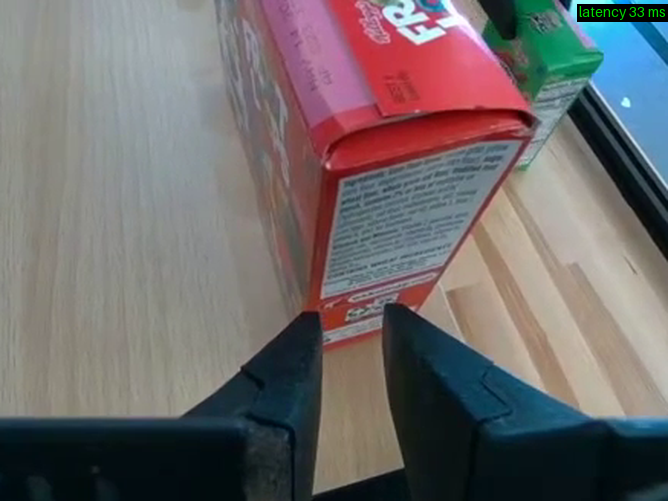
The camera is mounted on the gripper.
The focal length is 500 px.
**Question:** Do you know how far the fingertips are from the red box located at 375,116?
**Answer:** 1.8 in in a straight line.

